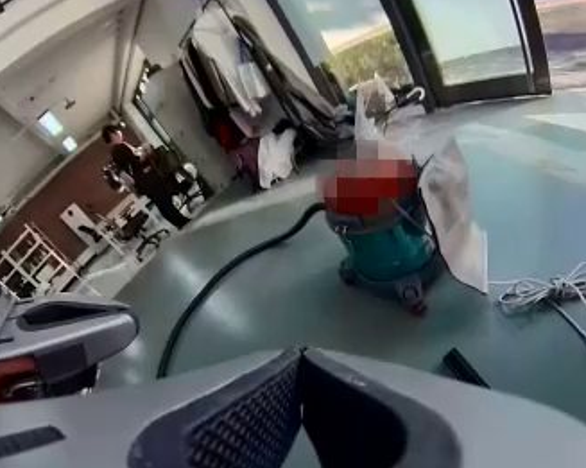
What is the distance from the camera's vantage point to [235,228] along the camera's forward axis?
202.4 cm

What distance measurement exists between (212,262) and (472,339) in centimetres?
156.6

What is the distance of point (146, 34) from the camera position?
9.212ft

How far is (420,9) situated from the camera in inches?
49.37

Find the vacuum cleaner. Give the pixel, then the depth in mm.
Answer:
[387, 235], 729 mm

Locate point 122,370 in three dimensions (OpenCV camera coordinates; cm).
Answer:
(-103.3, 83.7, 142.1)

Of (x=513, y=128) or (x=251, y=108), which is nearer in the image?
(x=513, y=128)

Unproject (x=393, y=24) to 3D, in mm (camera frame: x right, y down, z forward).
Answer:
(638, -1340, 1382)

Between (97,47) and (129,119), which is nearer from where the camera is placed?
(97,47)

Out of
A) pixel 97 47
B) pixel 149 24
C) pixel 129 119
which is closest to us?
pixel 149 24

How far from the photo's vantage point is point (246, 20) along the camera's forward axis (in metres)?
1.625

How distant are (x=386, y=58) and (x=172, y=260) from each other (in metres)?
2.385

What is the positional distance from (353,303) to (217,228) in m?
1.587

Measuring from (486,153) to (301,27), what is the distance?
1783 mm

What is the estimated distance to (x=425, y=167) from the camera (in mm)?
610

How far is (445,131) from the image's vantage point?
4.668ft

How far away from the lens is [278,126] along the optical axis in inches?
92.16

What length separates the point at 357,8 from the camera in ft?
4.933
